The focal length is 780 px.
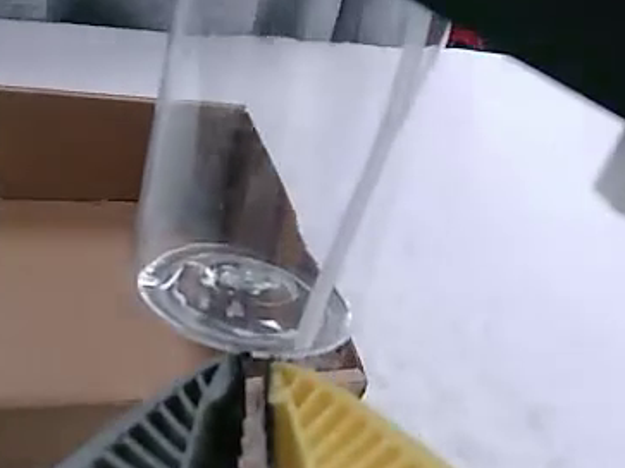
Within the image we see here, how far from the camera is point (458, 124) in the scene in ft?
1.65

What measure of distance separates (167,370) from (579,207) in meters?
0.28

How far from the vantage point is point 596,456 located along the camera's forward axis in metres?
0.30

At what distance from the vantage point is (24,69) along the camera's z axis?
427 mm

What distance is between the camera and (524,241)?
408mm

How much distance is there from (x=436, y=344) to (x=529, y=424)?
0.05m

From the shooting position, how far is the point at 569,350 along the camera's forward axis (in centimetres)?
34.5

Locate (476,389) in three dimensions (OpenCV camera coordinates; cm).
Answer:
(6.5, 6.2, 31.2)

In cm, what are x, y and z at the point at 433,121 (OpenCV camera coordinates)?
(7.7, -7.3, 49.7)

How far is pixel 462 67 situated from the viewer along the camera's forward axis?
585mm

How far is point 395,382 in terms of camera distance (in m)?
0.30

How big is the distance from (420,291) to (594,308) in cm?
8.9

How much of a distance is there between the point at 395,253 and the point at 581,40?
310 mm

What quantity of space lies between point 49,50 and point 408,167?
8.61 inches

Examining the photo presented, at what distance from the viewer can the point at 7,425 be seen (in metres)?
0.18

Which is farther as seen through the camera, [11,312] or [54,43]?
[54,43]

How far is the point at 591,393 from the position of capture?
1.069ft

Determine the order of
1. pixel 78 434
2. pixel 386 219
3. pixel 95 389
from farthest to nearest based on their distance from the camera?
pixel 386 219, pixel 95 389, pixel 78 434

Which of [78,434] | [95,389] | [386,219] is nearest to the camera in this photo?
[78,434]

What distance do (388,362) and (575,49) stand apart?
256mm

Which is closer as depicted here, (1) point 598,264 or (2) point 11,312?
(2) point 11,312

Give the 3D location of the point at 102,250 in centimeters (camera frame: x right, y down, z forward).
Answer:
(-8.7, 0.7, 32.1)

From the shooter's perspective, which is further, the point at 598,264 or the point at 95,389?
the point at 598,264
